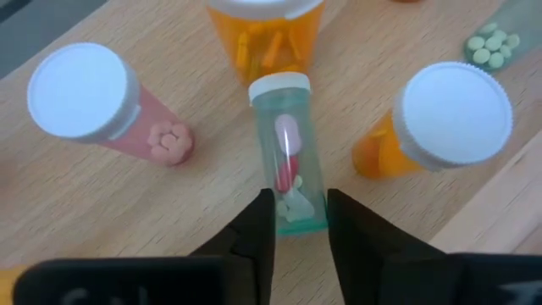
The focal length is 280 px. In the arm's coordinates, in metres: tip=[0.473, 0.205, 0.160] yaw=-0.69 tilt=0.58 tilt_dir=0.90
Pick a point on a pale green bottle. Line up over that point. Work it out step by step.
Pale green bottle: at (288, 161)
Going straight down, the gripper lands at: (299, 203)
Gap right in the image ≈ -0.004 m
Gap up in the image ≈ 0.015 m
Image right, in the arm's axes = (cos(yaw), sin(yaw)) = (cos(-0.69), sin(-0.69)) = (0.771, -0.637)
Image up, in the arm's axes = (-sin(yaw), cos(yaw)) = (0.637, 0.771)
Move = gap right × image right + gap up × image up = -0.004 × (0.771, -0.637) + 0.015 × (0.637, 0.771) = (0.006, 0.014) m
Goal = tip + move = (0.473, 0.205) + (0.006, 0.014) = (0.479, 0.219) m
Distance to move = √(0.006² + 0.014²) = 0.015 m
Lined up to begin with (within 0.02 m)? 0.015 < 0.02, so yes
